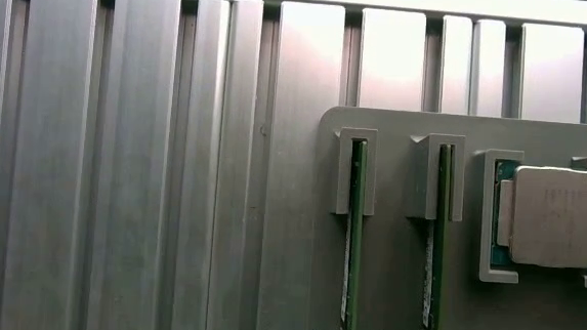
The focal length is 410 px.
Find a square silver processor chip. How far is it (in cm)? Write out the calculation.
Position in the image: (554, 225)
Endpoints: (551, 266), (558, 168)
Size in pixels = sqrt((558 - 551)**2 + (266 - 168)**2) = 98 px
True size ~ 4.3 cm
Distance = focal length * true size / size in pixels = 410 * 4.3 / 98 = 18.0 cm
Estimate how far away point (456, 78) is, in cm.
19.6
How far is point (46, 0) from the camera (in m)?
0.191
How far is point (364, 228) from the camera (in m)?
0.186
